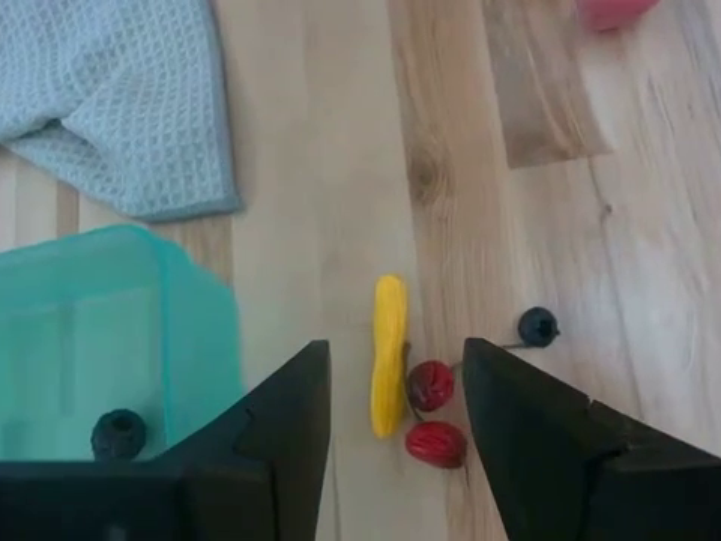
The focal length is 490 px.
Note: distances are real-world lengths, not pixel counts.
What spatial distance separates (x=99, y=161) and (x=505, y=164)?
0.206m

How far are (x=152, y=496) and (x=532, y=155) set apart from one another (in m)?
0.207

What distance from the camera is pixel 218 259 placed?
0.235 meters

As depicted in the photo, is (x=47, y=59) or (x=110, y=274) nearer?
(x=110, y=274)

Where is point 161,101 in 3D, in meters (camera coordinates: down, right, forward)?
(-0.086, -0.101, 0.245)

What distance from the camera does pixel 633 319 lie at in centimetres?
19.0

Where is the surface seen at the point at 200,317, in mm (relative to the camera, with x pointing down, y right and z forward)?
(18, -62, 189)

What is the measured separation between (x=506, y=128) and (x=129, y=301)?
198 mm

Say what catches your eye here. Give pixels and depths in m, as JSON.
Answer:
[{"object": "yellow banana", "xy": [386, 353], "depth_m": 0.198}, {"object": "mint-green tupperware", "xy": [35, 353], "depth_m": 0.250}, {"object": "dark berry", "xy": [539, 325], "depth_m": 0.188}]

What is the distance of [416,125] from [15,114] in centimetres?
20.8

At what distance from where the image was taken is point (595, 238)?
19.8cm

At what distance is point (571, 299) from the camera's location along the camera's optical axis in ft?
0.643

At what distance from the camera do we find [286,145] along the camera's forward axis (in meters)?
0.238

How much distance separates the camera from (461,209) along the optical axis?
212 mm

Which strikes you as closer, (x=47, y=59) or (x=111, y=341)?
(x=111, y=341)

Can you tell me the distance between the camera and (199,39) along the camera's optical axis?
25.7cm

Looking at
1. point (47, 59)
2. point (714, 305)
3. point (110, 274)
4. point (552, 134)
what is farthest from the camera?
point (47, 59)

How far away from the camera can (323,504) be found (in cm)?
20.3
